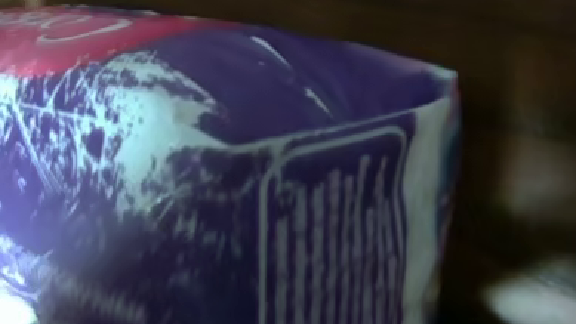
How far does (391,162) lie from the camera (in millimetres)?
64

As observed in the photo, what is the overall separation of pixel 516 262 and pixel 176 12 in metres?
0.086

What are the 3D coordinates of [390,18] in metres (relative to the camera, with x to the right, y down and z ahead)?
(0.017, -0.025, 0.086)

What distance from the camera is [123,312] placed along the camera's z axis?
0.059 meters

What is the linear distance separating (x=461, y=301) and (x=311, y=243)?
0.045m

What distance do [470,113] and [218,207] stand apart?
48 mm

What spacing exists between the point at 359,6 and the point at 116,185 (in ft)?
0.178

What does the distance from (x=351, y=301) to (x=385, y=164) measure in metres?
0.019

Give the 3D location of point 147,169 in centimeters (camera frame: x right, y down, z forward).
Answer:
(-1.7, 0.1, 5.7)

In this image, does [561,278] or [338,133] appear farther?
[561,278]

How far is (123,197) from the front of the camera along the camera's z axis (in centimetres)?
5.8

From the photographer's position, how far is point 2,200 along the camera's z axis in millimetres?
72

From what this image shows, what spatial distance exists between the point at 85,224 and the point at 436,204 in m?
0.049

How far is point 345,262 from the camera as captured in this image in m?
0.063

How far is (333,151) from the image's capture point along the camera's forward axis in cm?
5.9

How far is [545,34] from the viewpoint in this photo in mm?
75

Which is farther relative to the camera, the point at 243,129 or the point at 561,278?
the point at 561,278

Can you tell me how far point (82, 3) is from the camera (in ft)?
0.417

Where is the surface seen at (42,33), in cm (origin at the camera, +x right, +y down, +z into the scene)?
(-4.6, -2.4, 8.4)

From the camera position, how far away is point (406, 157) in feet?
0.213
